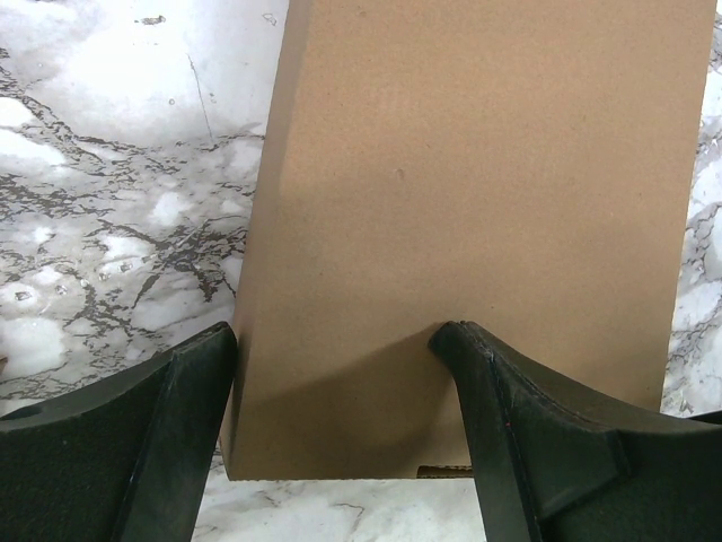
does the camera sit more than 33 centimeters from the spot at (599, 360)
Nope.
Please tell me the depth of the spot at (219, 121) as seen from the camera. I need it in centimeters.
17.8 centimeters.
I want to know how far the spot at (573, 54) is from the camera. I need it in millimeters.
161 millimeters.
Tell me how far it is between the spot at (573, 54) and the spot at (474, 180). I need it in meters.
0.064 meters.
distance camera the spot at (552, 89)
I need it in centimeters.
15.8 centimeters.
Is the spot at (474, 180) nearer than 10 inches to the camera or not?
Yep.
